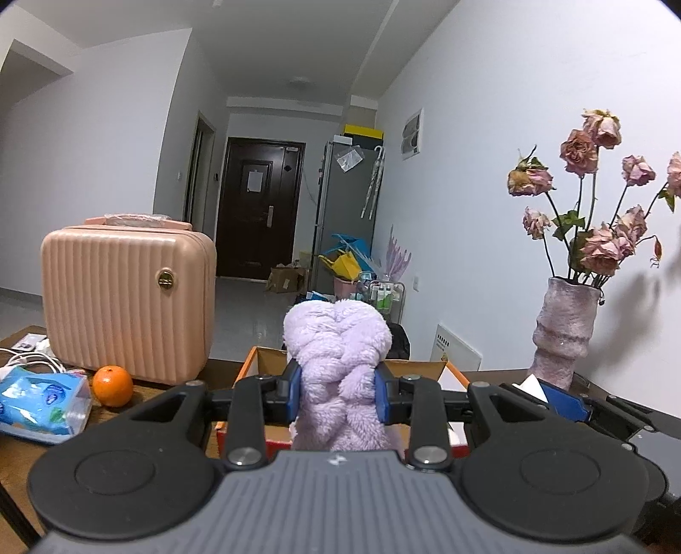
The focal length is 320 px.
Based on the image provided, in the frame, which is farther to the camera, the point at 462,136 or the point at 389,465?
the point at 462,136

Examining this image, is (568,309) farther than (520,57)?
No

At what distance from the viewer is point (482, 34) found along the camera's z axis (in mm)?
1130

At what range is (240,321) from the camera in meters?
2.968

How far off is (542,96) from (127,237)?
1261 millimetres

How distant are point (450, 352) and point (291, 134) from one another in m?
4.107

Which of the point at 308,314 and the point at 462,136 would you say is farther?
the point at 462,136

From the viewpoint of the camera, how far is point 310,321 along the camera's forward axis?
6.04 inches

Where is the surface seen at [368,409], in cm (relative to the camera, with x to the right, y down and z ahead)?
(1.2, 5.2, 12.7)

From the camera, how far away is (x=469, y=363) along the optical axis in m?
1.236

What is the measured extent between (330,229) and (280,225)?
1877 mm

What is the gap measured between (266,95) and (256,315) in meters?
3.040

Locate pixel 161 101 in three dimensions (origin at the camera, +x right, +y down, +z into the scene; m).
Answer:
(-1.520, -1.568, 2.071)

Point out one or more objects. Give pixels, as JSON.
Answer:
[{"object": "purple braided plush band", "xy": [339, 362]}]

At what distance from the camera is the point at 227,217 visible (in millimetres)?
4493

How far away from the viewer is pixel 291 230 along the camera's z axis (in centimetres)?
470.6

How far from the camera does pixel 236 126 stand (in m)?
4.185

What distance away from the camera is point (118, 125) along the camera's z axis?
203.5 cm
